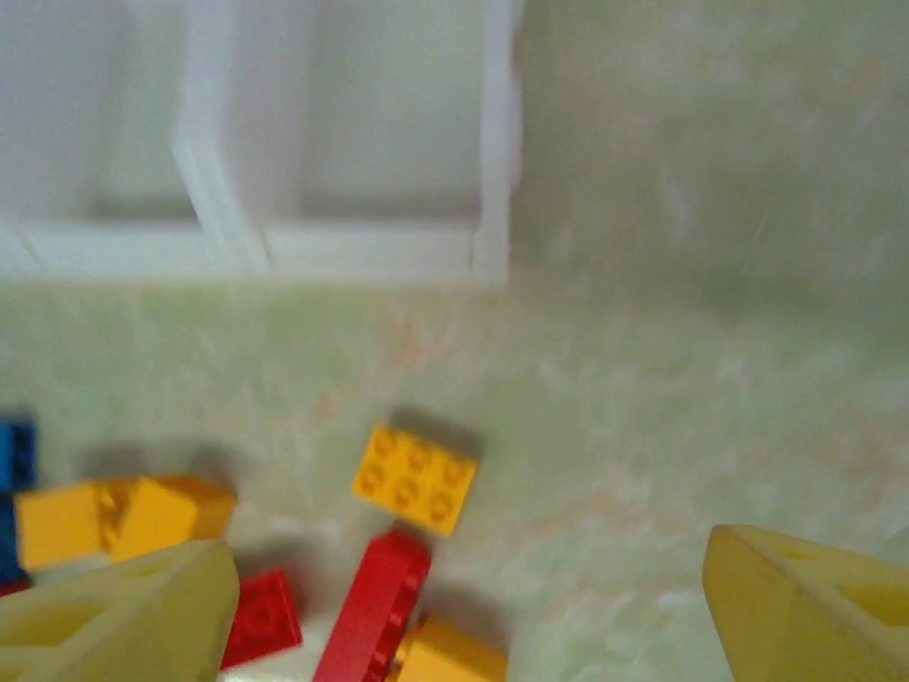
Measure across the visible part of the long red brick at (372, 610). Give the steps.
Real size ~ 2.6 cm
Edge pixels: (346, 600), (406, 625)
Size in pixels = sqrt((406 - 346)**2 + (625 - 600)**2) = 65 px
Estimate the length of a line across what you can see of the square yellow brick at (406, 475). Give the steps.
Real size ~ 4.8 cm
Edge pixels: (362, 457), (464, 499)
Size in pixels = sqrt((464 - 362)**2 + (499 - 457)**2) = 110 px
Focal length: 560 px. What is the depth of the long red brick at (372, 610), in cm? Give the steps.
Depth = focal length * real size / size in pixels = 560 * 2.6 / 65 = 22.4 cm
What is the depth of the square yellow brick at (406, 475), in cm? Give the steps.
Depth = focal length * real size / size in pixels = 560 * 4.8 / 110 = 24.4 cm
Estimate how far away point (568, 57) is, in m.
0.281
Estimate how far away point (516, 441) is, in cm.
25.2
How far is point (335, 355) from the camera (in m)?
0.272
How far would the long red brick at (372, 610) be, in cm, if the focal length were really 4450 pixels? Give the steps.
Depth = focal length * real size / size in pixels = 4450 * 2.6 / 65 = 178.0 cm
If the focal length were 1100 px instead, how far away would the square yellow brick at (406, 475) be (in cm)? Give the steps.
Depth = focal length * real size / size in pixels = 1100 * 4.8 / 110 = 48.0 cm
